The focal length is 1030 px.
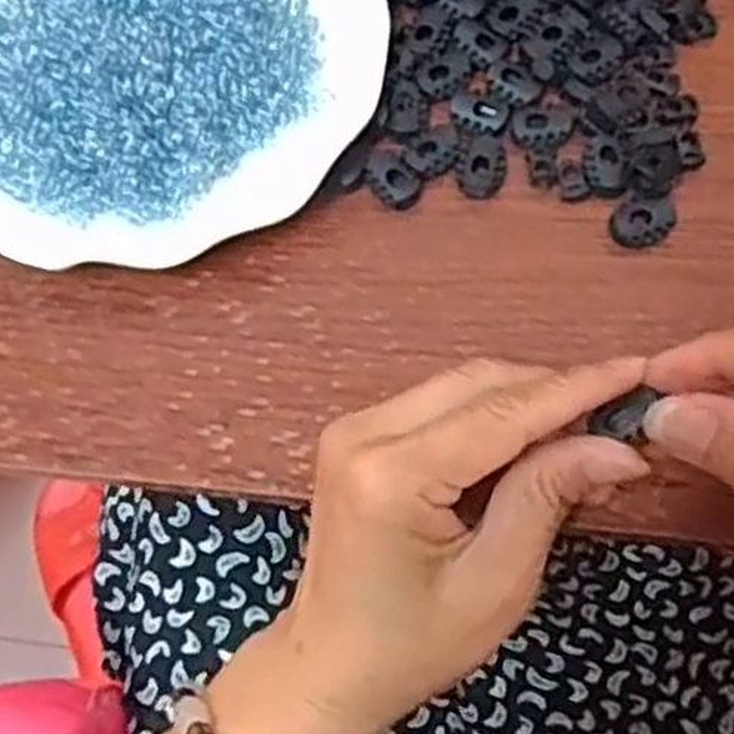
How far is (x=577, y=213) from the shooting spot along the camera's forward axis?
0.376 metres

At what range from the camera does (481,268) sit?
1.241ft

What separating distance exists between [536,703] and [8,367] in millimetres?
292

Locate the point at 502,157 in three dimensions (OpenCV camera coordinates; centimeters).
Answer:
(5.0, -7.8, 37.9)

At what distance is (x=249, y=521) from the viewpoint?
430 millimetres

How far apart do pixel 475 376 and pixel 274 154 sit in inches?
4.81

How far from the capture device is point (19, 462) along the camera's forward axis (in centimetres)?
35.7

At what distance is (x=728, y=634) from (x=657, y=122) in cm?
26.7

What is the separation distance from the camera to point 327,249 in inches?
15.04

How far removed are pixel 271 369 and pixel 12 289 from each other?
10.2 centimetres

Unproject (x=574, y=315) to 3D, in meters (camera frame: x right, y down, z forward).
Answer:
(0.073, -0.019, 0.369)

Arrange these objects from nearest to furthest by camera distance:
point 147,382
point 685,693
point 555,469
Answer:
point 555,469 < point 147,382 < point 685,693

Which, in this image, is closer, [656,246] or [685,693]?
[656,246]

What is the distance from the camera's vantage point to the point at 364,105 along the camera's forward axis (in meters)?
0.374

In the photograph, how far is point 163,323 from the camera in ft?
1.228

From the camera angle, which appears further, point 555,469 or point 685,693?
point 685,693

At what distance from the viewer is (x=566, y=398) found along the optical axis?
0.968 feet

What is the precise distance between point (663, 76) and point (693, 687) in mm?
289

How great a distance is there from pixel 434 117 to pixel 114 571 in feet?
0.813

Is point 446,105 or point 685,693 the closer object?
point 446,105

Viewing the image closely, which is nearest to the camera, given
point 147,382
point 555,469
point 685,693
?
point 555,469

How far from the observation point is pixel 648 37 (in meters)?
0.384

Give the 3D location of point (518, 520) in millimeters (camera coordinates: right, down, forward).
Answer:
(42, 43, 300)
